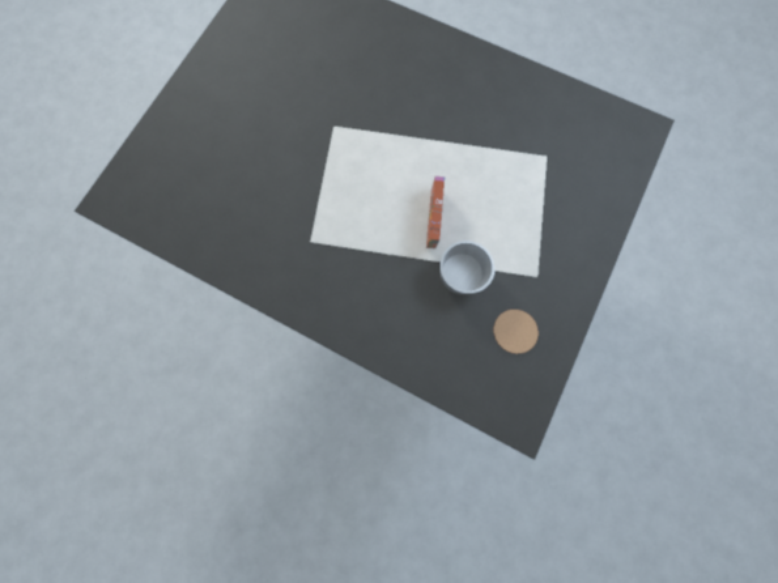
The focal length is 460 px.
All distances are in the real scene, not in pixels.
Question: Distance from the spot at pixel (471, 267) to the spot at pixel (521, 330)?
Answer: about 16.2 centimeters

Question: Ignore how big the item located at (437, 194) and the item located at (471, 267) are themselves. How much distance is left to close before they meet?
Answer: about 2.2 centimeters

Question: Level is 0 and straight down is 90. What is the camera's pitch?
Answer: about 78 degrees

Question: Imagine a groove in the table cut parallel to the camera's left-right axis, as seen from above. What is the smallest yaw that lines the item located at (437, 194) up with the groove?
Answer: about 84 degrees

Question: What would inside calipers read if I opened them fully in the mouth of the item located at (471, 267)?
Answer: about 9.9 centimeters

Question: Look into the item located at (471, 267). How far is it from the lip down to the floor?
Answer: about 5.3 centimeters

